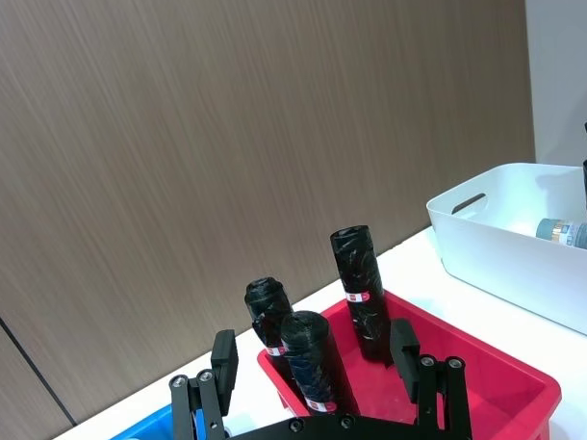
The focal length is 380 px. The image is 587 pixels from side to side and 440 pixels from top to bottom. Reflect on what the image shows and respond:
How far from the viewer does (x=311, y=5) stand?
0.55 m

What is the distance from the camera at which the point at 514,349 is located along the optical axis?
16.68 inches

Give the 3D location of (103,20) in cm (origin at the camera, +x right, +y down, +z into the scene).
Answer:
(-22.7, -23.8, 44.6)

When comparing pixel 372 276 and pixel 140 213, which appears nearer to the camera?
pixel 372 276

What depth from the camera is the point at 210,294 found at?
1.883 ft

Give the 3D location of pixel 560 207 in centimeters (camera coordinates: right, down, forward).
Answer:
(40.4, -1.9, 56.3)

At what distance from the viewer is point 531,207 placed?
605 mm

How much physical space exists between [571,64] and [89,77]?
2.724 ft

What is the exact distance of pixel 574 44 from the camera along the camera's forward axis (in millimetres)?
693

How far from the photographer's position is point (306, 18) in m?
0.55

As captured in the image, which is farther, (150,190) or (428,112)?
(428,112)

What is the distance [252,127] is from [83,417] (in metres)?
0.47

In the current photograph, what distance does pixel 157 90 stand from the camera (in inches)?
19.17

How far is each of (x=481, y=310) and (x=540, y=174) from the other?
0.794 ft

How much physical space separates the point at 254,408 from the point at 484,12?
779 millimetres

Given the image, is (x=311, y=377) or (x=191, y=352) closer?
(x=311, y=377)

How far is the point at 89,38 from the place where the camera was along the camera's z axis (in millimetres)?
443
